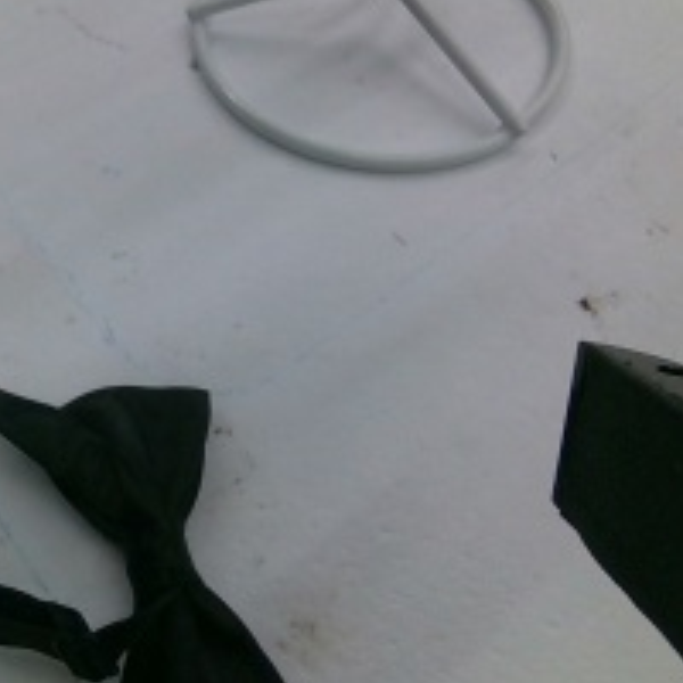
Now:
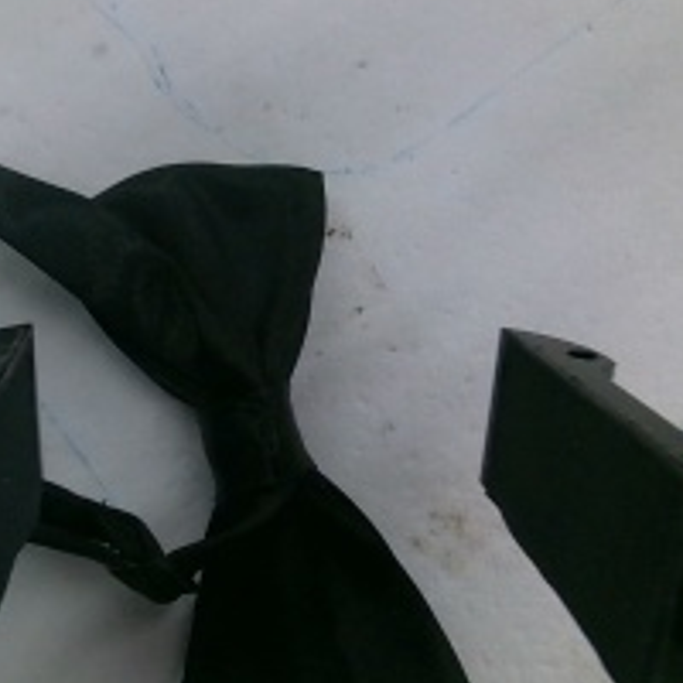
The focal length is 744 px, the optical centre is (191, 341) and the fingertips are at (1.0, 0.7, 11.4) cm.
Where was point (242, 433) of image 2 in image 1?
[147, 549]
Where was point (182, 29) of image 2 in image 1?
[123, 307]
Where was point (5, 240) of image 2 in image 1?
[1, 433]
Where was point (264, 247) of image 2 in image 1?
[169, 437]
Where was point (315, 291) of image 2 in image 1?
[206, 468]
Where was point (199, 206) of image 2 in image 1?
[127, 411]
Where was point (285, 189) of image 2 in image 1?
[184, 400]
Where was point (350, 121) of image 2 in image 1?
[230, 360]
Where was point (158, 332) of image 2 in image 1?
[95, 489]
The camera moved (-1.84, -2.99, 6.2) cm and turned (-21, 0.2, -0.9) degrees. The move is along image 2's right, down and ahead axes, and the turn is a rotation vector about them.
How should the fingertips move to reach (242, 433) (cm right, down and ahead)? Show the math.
Same point in image 1: (147, 549)
Lens distortion: small
With the camera's turn undone = (147, 549) rotated by (21, -0.2, 0.9) degrees = (145, 270)
Disparity in y = 270 - 433 = -163 px
Pixels from centre = 270 - 341 = -71 px
Depth = (focal length * move down - pixels from centre * move ahead) / disparity = (744 * (-2.99) - (-71) * 6.2) / (-163) = (-2224.56 - (-440.2)) / (-163) = -1784.36 / (-163) = 10.9 cm
Right of the camera = (x - centre x) * depth / focal length = (242 - 191) * 10.9 / 744 = 0.7 cm
Down from the camera = (y - centre y) * depth / focal length = (433 - 341) * 10.9 / 744 = 1.3 cm
Offset = (right, down, depth) - fingertips = (0.7, 1.3, 10.9) - (1.0, 0.7, 11.4) = (-0.3, 0.6, -0.5) cm
Would the fingertips close on that exact spot? yes
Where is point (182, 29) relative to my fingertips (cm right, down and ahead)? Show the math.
Same point in image 1: (123, 307)
Lens distortion: small
With the camera's turn undone = (123, 307) rotated by (21, -0.2, 0.9) degrees = (117, 14)
Disparity in x = 117 - 182 = -65 px
Pixels from centre = 117 - 191 = -74 px
Depth = (focal length * move right - pixels from centre * move ahead) / disparity = (744 * (-1.84) - (-74) * 6.2) / (-65) = (-1368.96 - (-458.8)) / (-65) = -910.16 / (-65) = 14.0 cm
Right of the camera = (x - centre x) * depth / focal length = (182 - 191) * 14.0 / 744 = -0.2 cm
Down from the camera = (y - centre y) * depth / focal length = (29 - 341) * 14.0 / 744 = -5.9 cm
Offset = (right, down, depth) - fingertips = (-0.2, -5.9, 14.0) - (1.0, 0.7, 11.4) = (-1.2, -6.6, 2.6) cm
Would the fingertips close on that exact spot? no
